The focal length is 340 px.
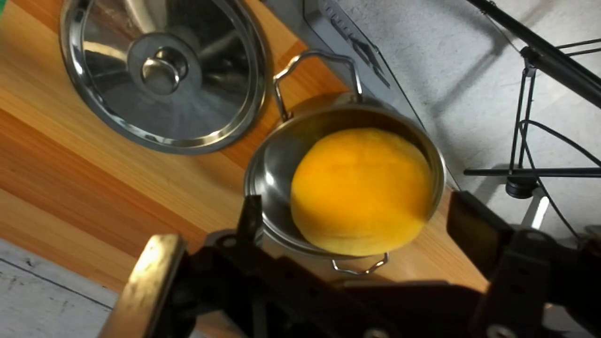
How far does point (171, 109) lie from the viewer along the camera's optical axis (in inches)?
6.95

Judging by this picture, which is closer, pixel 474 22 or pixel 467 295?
pixel 467 295

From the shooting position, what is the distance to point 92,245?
9.44 inches

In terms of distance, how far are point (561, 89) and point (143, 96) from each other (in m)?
0.880

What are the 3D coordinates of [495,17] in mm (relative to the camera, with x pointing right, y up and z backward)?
(287, 223, -505)

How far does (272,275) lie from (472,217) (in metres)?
0.096

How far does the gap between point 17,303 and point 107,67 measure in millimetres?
177

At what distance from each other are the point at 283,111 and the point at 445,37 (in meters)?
0.641

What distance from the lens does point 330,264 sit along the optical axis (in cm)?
24.1

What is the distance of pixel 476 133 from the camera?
2.668 ft

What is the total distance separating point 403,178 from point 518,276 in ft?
0.193

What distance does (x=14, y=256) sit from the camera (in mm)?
239

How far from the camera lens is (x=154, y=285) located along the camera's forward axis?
0.302 ft

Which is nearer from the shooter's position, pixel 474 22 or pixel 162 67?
pixel 162 67

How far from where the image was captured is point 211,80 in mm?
168

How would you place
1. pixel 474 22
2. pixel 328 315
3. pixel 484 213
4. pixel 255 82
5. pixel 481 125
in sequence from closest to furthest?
pixel 328 315, pixel 484 213, pixel 255 82, pixel 474 22, pixel 481 125

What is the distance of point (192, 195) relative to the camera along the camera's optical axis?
21.0 cm

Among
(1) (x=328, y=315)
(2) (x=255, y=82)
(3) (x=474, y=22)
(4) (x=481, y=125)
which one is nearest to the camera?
(1) (x=328, y=315)

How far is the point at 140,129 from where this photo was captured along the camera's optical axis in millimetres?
184

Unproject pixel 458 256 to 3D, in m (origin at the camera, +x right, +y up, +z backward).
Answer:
(0.107, -0.058, -0.231)

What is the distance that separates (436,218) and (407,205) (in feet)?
0.254

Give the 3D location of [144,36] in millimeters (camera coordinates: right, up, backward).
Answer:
(-71, 60, -157)

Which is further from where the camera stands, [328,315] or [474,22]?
[474,22]
